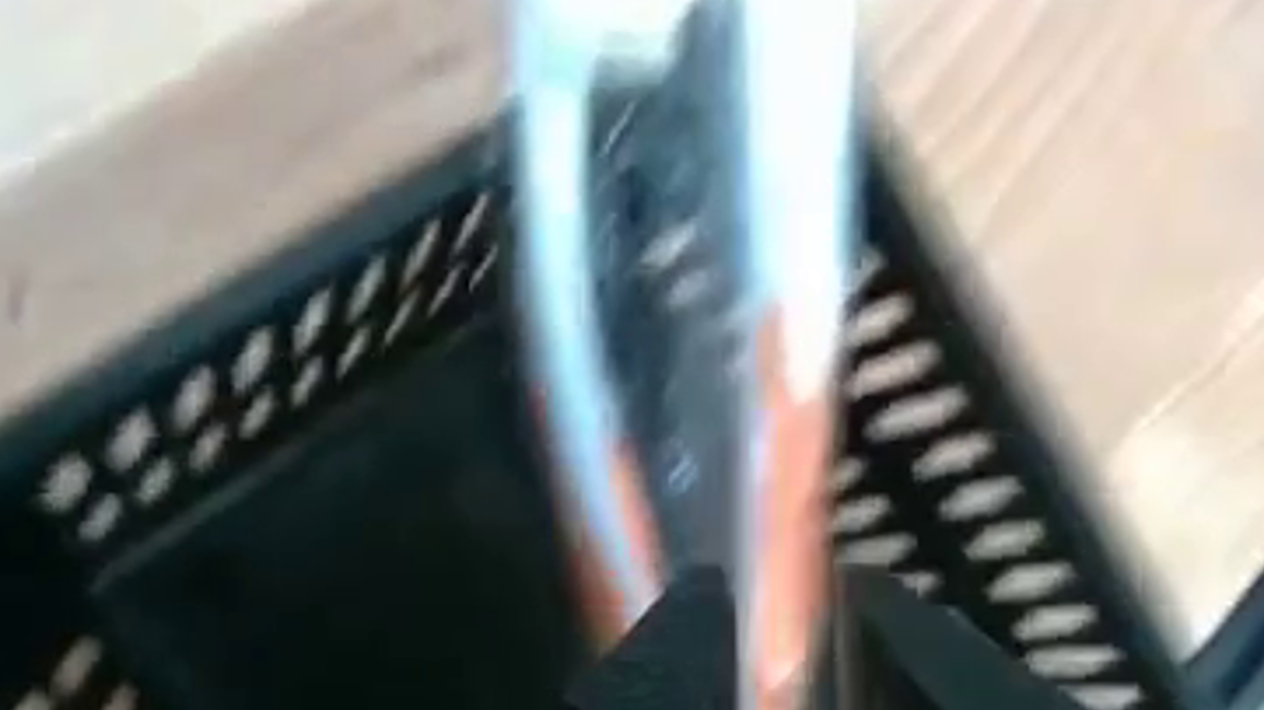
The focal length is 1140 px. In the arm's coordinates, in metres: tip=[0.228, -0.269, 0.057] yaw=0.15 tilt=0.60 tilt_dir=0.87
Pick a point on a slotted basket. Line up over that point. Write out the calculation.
Slotted basket: pixel (355, 536)
Going straight down, the gripper lands at: (548, 548)
Error right in the picture ≈ -0.028 m
Error up in the picture ≈ 0.003 m
Picture right, in the arm's axes = (cos(yaw), sin(yaw)) = (cos(0.15), sin(0.15)) = (0.989, 0.149)
Picture up, in the arm's axes = (-sin(yaw), cos(yaw)) = (-0.149, 0.989)
Move = error right × picture right + error up × picture up = -0.028 × (0.989, 0.149) + 0.003 × (-0.149, 0.989) = (-0.028, -0.001) m
Target = tip + move = (0.228, -0.269) + (-0.028, -0.001) = (0.200, -0.270) m
Length of the move = √((-0.028)² + (-0.001)²) = 0.028 m
Lined up already (within 0.02 m)? 0.028 ≥ 0.02, so no
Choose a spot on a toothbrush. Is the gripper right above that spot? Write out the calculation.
Toothbrush: pixel (667, 292)
Going straight down, the gripper lands at: (548, 548)
Error right in the picture ≈ -0.007 m (measured parallel to the ground, though from here the point appears right of the landing spot)
Error up in the picture ≈ 0.031 m
Picture right, in the arm's axes = (cos(yaw), sin(yaw)) = (cos(0.15), sin(0.15)) = (0.989, 0.149)
Picture up, in the arm's axes = (-sin(yaw), cos(yaw)) = (-0.149, 0.989)
Move = error right × picture right + error up × picture up = -0.007 × (0.989, 0.149) + 0.031 × (-0.149, 0.989) = (-0.012, 0.030) m
Target = tip + move = (0.228, -0.269) + (-0.012, 0.030) = (0.216, -0.239) m
Length of the move = √((-0.012)² + 0.030²) = 0.032 m
Lined up (within 0.02 m)? 0.032 ≥ 0.02, so no
